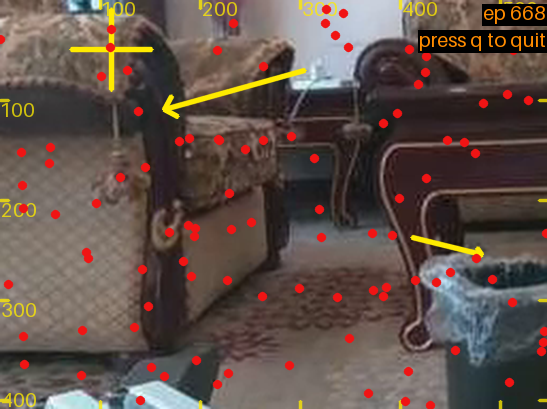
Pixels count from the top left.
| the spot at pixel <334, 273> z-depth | 2.37 meters. |
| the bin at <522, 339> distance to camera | 1.00 meters. |
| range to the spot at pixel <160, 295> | 1.63 meters. |
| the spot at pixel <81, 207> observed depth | 1.62 meters. |
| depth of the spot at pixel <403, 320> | 1.87 meters. |
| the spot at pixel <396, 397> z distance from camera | 1.44 meters. |
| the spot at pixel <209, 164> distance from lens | 1.80 meters. |
